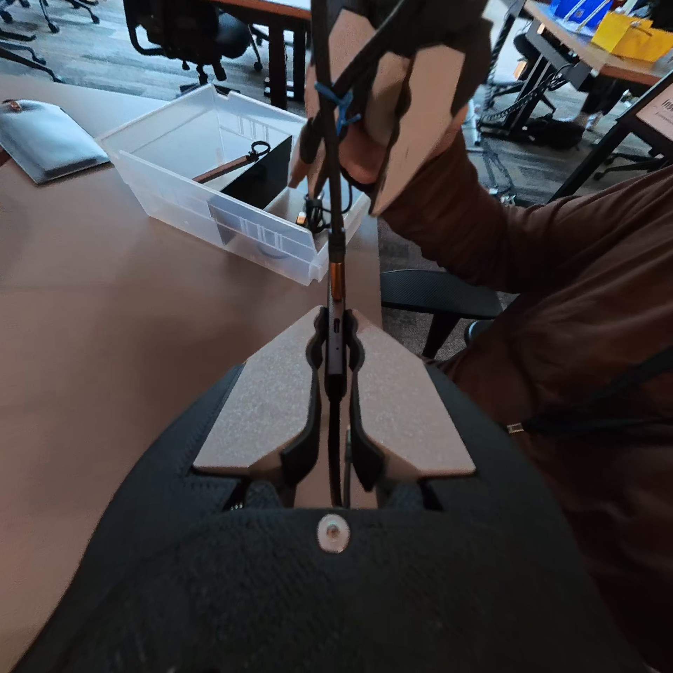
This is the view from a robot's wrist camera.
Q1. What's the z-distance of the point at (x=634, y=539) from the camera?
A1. 0.212 metres

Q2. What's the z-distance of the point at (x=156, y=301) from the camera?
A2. 0.344 metres

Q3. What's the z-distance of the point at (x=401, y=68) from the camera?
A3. 0.168 metres

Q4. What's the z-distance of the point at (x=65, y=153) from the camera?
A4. 0.446 metres

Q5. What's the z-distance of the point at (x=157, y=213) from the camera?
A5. 0.401 metres

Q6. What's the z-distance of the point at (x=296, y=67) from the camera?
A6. 2.040 metres

